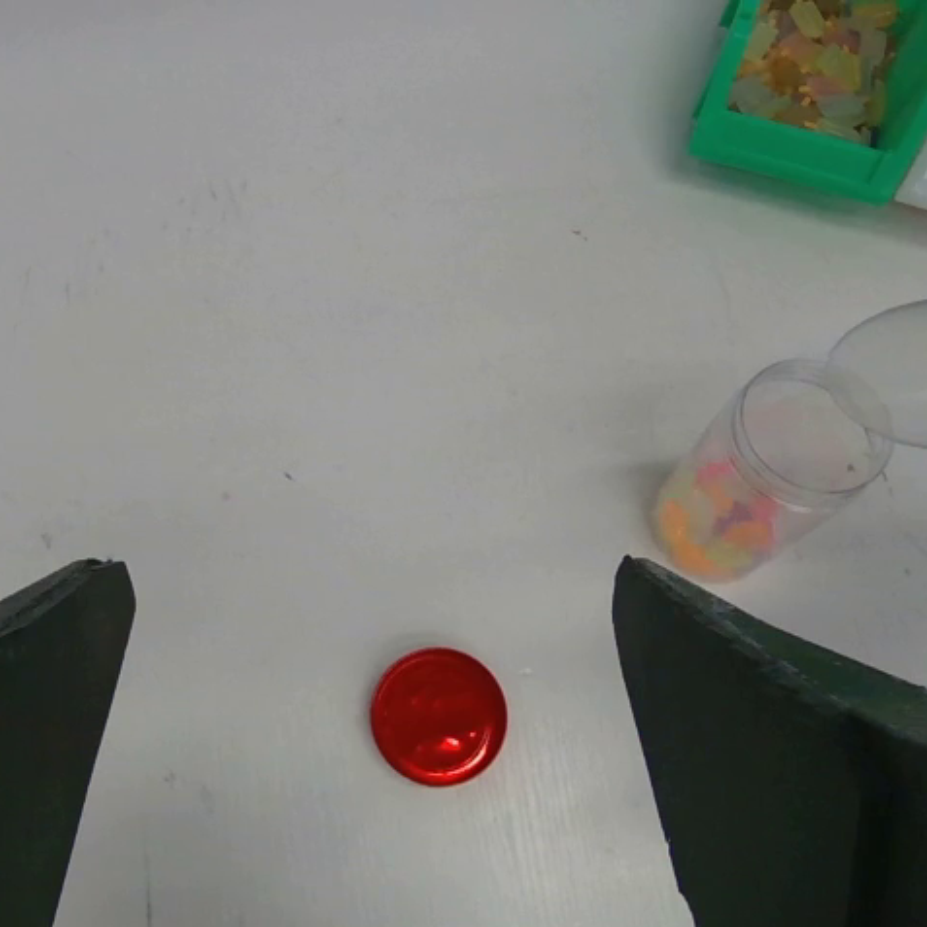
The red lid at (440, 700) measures 6 cm across.
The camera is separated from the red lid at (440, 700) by 40 cm.
